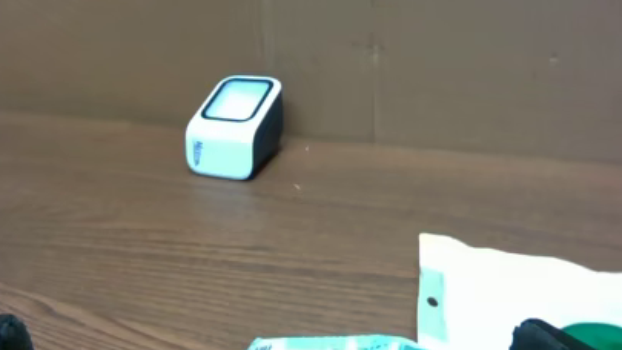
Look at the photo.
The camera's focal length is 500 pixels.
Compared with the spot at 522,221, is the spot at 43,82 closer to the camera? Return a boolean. False
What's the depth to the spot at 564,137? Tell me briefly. Its depth is about 564 mm.
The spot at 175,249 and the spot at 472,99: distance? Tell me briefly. roughly 368 mm
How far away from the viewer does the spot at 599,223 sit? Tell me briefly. 457 mm.
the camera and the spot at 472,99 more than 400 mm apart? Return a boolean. True
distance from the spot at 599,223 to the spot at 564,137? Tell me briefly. My estimate is 138 mm.
